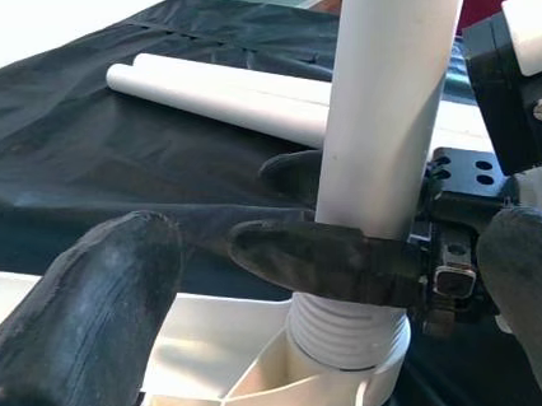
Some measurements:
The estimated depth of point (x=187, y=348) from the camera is 26.1cm.
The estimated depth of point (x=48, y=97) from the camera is 55.9cm.
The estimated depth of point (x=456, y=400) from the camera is 23.6cm.
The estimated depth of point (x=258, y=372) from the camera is 22.6cm.
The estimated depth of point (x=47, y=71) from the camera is 61.1cm.
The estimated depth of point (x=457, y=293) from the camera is 16.6cm.
